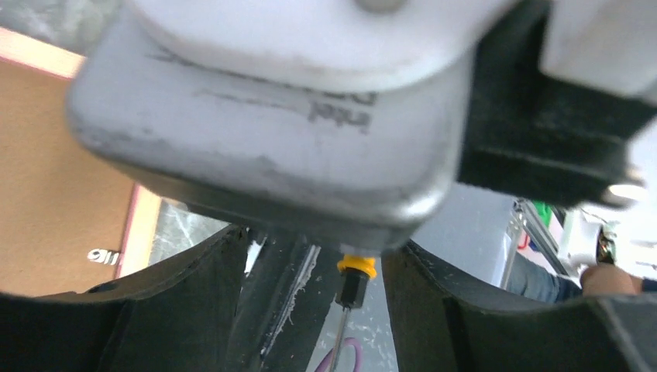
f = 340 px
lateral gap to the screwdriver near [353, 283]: 18 millimeters right
